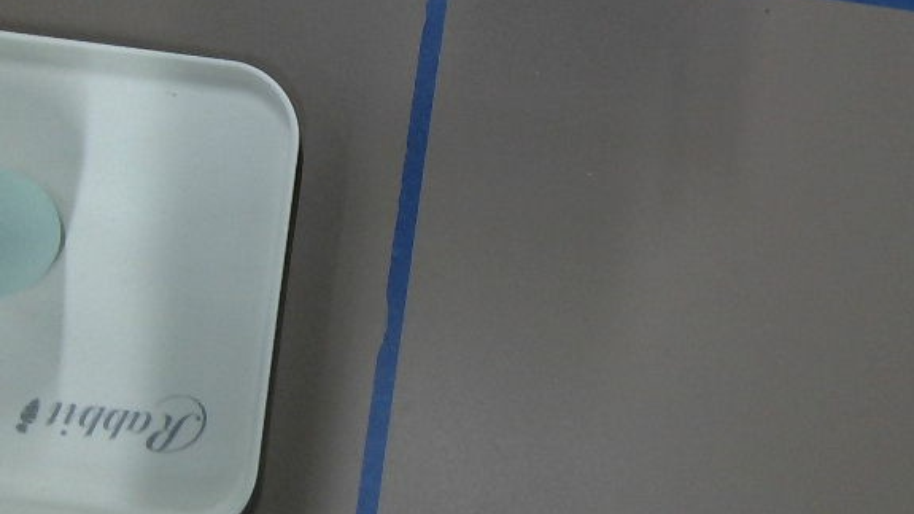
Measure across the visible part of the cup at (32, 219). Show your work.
Real span ≈ 5.0 cm
Edges: (32, 180), (32, 285)
Span in the image = 285 − 180 = 105 px
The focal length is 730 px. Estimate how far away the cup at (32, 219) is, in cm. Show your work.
Depth = focal length × real span ÷ span in the image = 730 × 5.0 ÷ 105 = 34.8 cm
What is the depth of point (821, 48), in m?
0.369
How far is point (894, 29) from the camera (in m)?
0.371
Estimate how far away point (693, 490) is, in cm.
36.4
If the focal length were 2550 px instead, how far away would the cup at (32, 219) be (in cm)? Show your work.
Depth = focal length × real span ÷ span in the image = 2550 × 5.0 ÷ 105 = 121.4 cm
